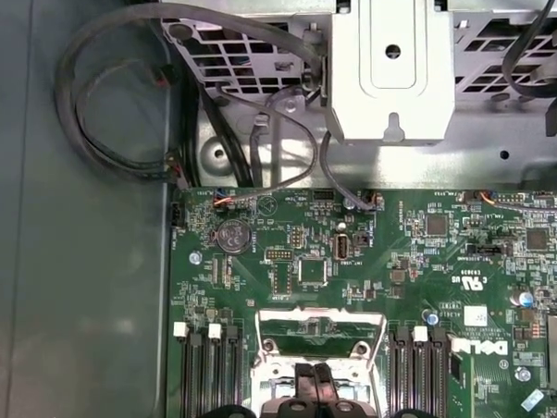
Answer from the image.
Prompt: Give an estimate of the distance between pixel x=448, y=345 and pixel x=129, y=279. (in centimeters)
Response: roughly 18 cm

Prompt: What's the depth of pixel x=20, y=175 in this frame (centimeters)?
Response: roughly 11 cm

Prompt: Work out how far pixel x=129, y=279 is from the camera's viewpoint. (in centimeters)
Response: roughly 18 cm

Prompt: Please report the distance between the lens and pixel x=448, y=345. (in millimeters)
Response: roughly 206 mm

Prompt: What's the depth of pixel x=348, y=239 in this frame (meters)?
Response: roughly 0.22 m

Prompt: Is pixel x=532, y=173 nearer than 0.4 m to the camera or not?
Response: yes

